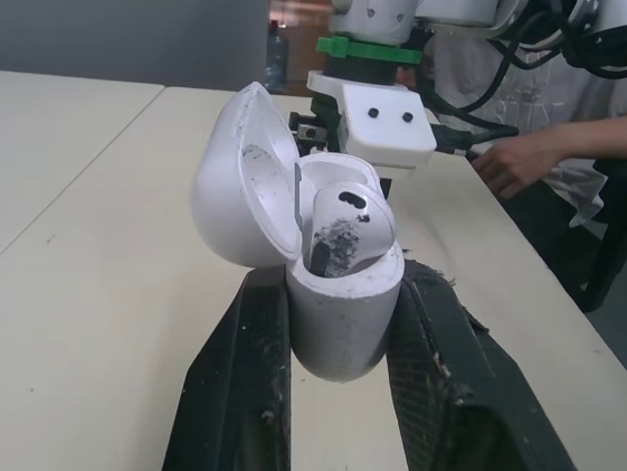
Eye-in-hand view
Q1. Compute the depth of the open earbud case located at (343, 330) in camera coordinates. I need it in inches. Reply in plain English.
A1. Maybe 2.9 inches.

Q2. For this photo, is the point at (154, 373) or the point at (325, 144) closer to the camera? Reply in plain English.
A2. I'd say the point at (154, 373).

Q3. At what distance from the camera does the point at (353, 13) appear in inches? Reply in plain English.
A3. 9.4 inches.

Q4. What's the camera depth reading for the point at (149, 352) in inches? Reply in plain English.
A4. Somewhere near 9.0 inches.

Q5. Which lies at the greater depth: the point at (471, 171) or the point at (486, 219)? Reply in plain English.
A5. The point at (471, 171), I'd say.

Q6. What is the distance between the camera and the point at (515, 190) in inches? Reply in plain English.
A6. Somewhere near 28.0 inches.

